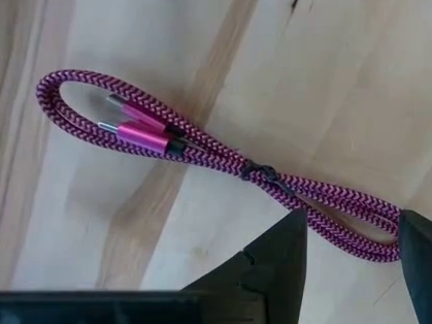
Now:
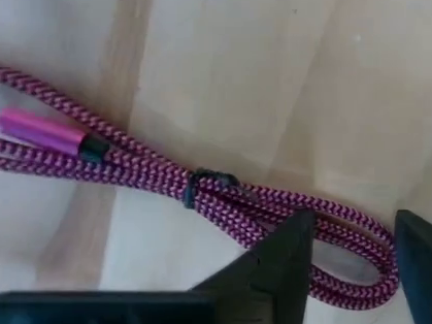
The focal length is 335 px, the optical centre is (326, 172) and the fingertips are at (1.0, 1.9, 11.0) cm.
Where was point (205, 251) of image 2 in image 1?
[252, 219]
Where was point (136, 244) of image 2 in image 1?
[196, 208]
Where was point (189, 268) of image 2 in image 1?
[235, 234]
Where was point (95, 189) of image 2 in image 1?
[171, 163]
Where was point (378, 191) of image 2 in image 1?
[392, 182]
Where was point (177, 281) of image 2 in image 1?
[224, 242]
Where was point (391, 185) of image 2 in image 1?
[402, 178]
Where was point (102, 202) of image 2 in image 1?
[176, 173]
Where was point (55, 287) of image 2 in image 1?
[123, 240]
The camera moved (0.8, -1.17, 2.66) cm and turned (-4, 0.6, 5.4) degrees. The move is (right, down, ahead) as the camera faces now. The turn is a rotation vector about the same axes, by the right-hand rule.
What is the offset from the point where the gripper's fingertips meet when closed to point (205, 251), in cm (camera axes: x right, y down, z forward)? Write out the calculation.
In image 1: (252, 219)
Lens distortion: small
With the camera's turn undone = (252, 219) rotated by (4, -0.6, -5.4) degrees = (253, 202)
Shift in y = 202 - 251 = -49 px
Pixels from centre = 202 - 172 = 30 px
Depth = (focal length · move down - pixels from centre · move ahead) / shift = (335 · (-1.17) - 30 · 2.66) / (-49) = (-391.95 - 79.8) / (-49) = -471.75 / (-49) = 9.6 cm
Right of the camera = (x - centre x) · depth / focal length = (205 - 326) · 9.6 / 335 = -3.5 cm
Down from the camera = (y - centre y) · depth / focal length = (251 - 172) · 9.6 / 335 = 2.3 cm
From the fingertips = (right, down, depth) - fingertips = (-3.5, 2.3, 9.6) - (1.0, 1.9, 11.0) = (-4.5, 0.4, -1.4) cm
If I closed now, would that point be between the fingertips? maybe
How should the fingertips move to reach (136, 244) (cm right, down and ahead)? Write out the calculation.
In image 1: (196, 208)
Lens distortion: small
With the camera's turn undone = (196, 208) rotated by (4, -0.6, -5.4) degrees = (196, 197)
Shift in x = 196 - 136 = 60 px
Pixels from centre = 196 - 326 = -130 px
Depth = (focal length · move right - pixels from centre · move ahead) / shift = (335 · 0.8 - (-130) · 2.66) / 60 = (268 - (-345.8)) / 60 = 613.8 / 60 = 10.2 cm
Right of the camera = (x - centre x) · depth / focal length = (136 - 326) · 10.2 / 335 = -5.8 cm
Down from the camera = (y - centre y) · depth / focal length = (244 - 172) · 10.2 / 335 = 2.2 cm
From the fingertips = (right, down, depth) - fingertips = (-5.8, 2.2, 10.2) - (1.0, 1.9, 11.0) = (-6.8, 0.3, -0.8) cm
If I closed now, would that point be between the fingertips? no
